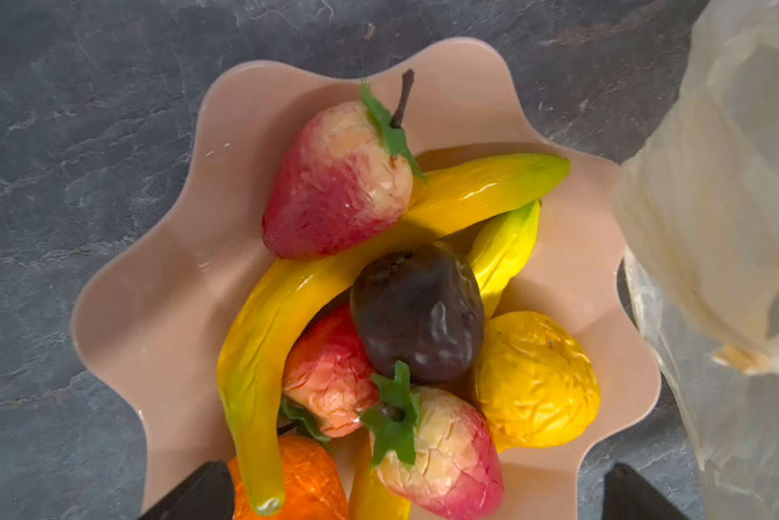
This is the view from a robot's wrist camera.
Q1. If air were blown at the yellow-orange fruit near (534, 379) from the outside inward toward the photo's middle, which way would the yellow-orange fruit near (534, 379) be pushed, right or left? Format: JSON
A1. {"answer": "left"}

Q2. Which way, left or right in the camera view, would the yellow-orange fruit near (534, 379) need to slide to close the horizontal gap with the long banana? Format: JSON
A2. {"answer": "left"}

Q3. If you index the photo as a matrix with rows counted from the top, does the yellow-orange fruit near (534, 379) sit in a later row than the long banana? Format: JSON
A3. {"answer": "yes"}

